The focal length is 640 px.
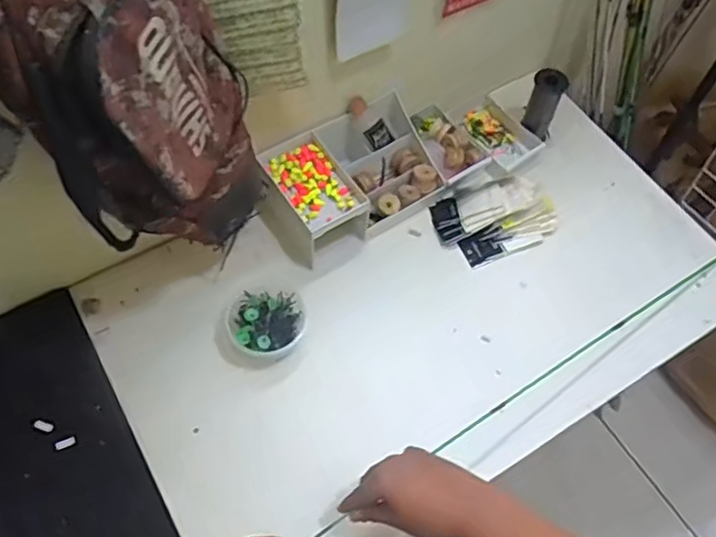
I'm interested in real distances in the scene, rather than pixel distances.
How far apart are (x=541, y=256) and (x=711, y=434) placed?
0.863 meters

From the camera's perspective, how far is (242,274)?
2.824 ft

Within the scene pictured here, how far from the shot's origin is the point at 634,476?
1.439 metres

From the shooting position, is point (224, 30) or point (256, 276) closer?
point (224, 30)

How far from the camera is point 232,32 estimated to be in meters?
0.632

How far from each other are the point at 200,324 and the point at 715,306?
0.696 m

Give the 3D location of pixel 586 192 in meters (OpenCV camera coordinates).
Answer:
(0.342, -0.114, 0.965)

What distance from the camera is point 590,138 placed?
98.5 cm

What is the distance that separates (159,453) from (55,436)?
0.122m

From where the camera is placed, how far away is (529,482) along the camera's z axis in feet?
5.009

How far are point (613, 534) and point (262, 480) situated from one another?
1.012 metres

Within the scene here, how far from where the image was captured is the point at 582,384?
81.3cm

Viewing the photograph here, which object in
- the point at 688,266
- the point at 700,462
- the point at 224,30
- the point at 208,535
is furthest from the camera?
the point at 700,462

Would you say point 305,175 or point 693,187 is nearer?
point 305,175

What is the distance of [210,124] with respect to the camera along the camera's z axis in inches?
23.84

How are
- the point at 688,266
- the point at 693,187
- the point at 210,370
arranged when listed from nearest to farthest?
the point at 210,370
the point at 688,266
the point at 693,187

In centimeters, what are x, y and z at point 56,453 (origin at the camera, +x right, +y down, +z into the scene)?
(-34.7, 21.3, 74.3)

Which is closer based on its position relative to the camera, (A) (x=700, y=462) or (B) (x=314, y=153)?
(B) (x=314, y=153)

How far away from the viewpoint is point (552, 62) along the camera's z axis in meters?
1.041

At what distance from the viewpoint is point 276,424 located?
818 mm

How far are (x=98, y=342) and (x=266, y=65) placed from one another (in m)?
0.409

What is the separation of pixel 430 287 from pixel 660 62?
0.716 meters

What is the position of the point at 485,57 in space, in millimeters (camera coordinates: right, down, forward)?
(214, -355, 1082)
